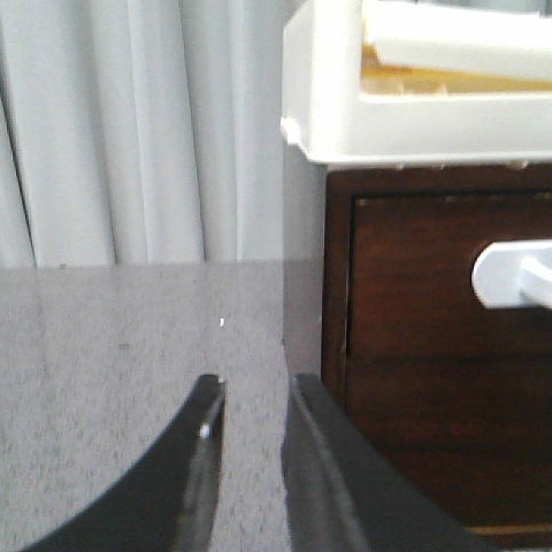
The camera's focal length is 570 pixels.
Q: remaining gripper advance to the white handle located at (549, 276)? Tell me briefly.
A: Around 12.7 centimeters to go.
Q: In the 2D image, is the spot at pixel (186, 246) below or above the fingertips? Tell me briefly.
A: In the 2D image, the spot at pixel (186, 246) is above the fingertips.
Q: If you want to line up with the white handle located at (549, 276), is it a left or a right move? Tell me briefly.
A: My answer: right.
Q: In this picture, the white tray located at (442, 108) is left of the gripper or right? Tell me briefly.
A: Right, no doubt.
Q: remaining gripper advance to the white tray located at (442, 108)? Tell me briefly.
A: Looks like 16.0 centimeters.
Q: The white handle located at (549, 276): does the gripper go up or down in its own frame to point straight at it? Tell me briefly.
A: Move down.
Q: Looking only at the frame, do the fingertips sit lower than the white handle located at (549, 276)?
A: Yes.
